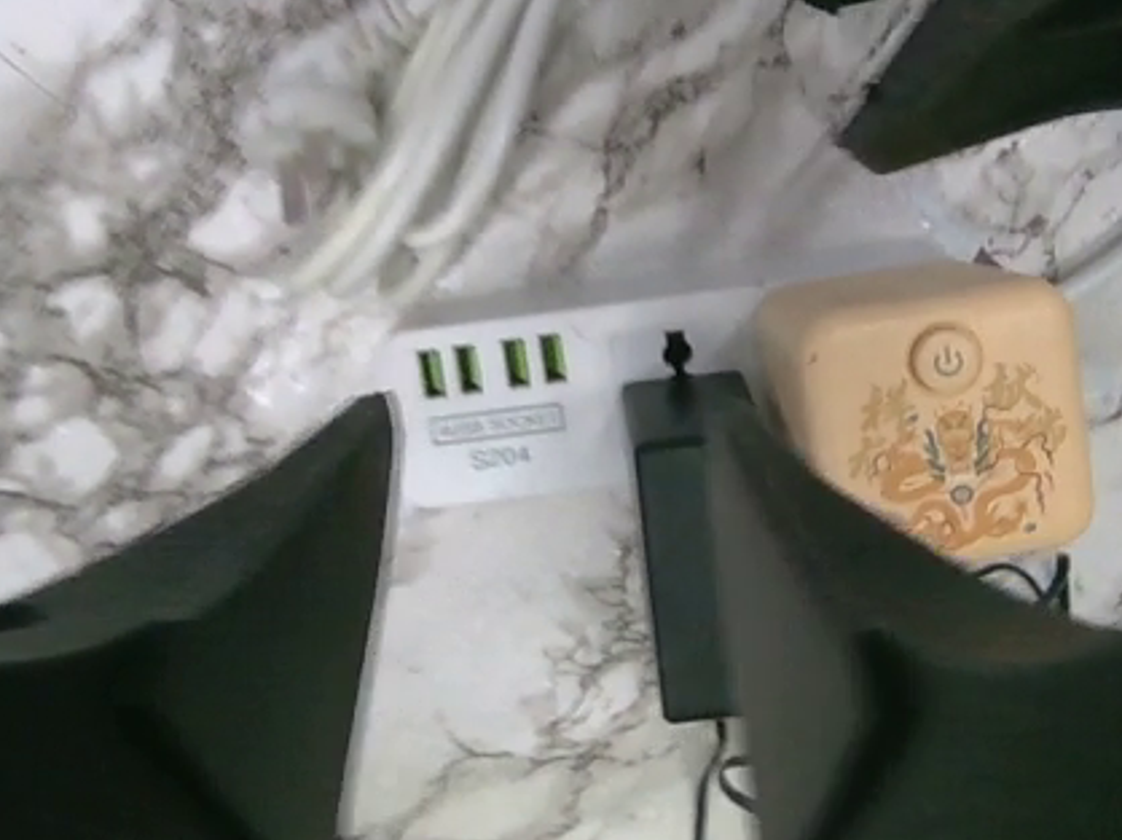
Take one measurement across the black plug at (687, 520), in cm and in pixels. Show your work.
Real size ~ 9.1 cm
Endpoints: (687, 342), (687, 720)
Size in the image = 720 - 342 = 378 px
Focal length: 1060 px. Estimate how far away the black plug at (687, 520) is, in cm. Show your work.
Distance = focal length * real size / size in the image = 1060 * 9.1 / 378 = 25.5 cm
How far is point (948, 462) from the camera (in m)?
0.211
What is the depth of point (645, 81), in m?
0.287
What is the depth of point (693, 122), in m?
0.289
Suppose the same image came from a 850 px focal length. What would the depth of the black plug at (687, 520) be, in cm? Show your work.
Distance = focal length * real size / size in the image = 850 * 9.1 / 378 = 20.5 cm
